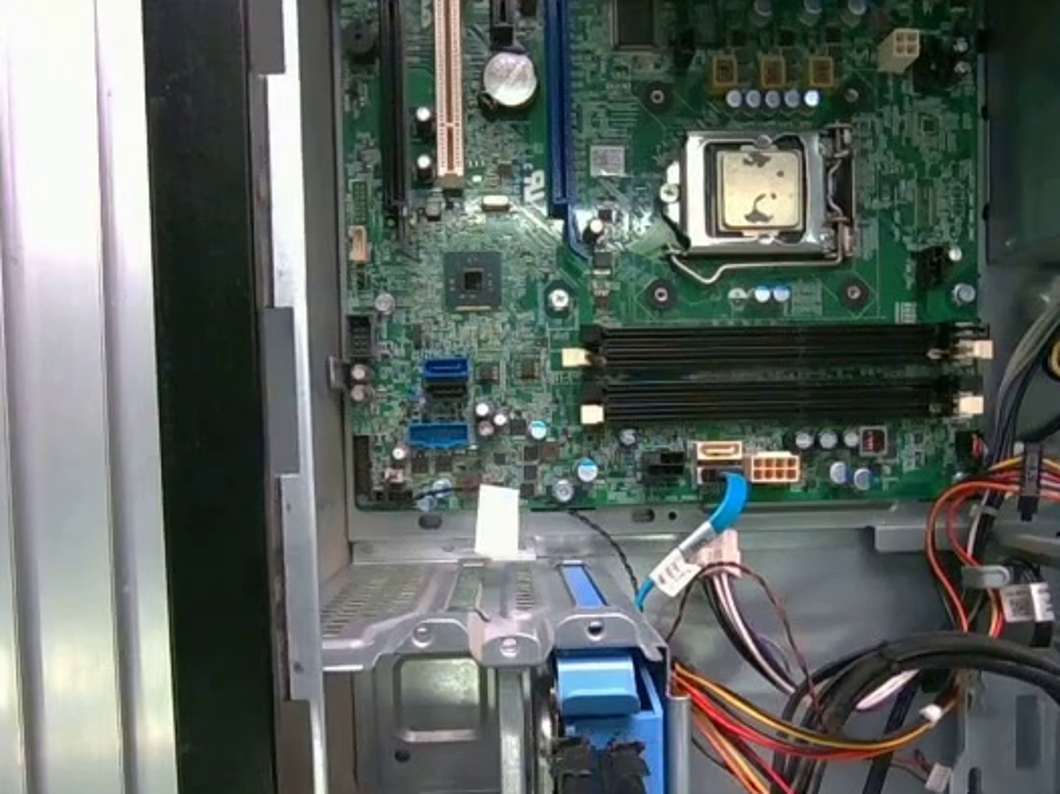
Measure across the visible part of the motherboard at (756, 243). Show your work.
Real size ≈ 24.3 cm
Edge pixels: (346, 247), (979, 241)
Size in the image = sqrt((979 - 346)^2 + (247 - 241)^2) = 633 px
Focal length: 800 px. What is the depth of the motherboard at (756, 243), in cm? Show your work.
Depth = focal length * real size / size in the image = 800 * 24.3 / 633 = 30.7 cm
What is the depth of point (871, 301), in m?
0.306
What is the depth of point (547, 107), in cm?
29.7
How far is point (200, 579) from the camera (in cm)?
14.8
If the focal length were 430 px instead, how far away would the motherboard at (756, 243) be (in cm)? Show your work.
Depth = focal length * real size / size in the image = 430 * 24.3 / 633 = 16.5 cm
